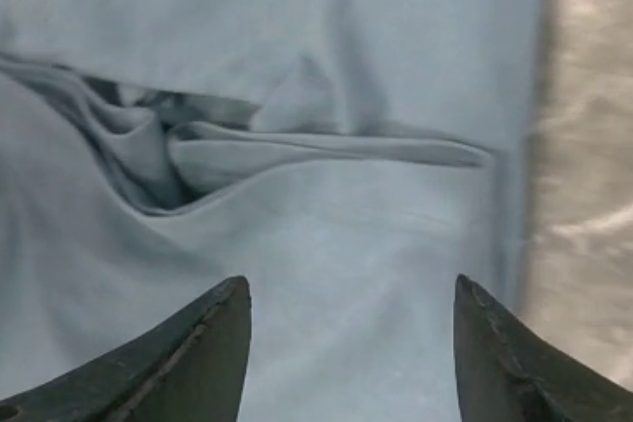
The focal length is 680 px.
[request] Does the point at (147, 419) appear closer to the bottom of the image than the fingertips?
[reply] yes
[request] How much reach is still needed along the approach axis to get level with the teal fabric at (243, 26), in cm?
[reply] approx. 12.1 cm
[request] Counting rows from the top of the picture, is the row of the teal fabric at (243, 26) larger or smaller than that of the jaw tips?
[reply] smaller
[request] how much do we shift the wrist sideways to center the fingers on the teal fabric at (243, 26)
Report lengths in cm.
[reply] left 4.2 cm
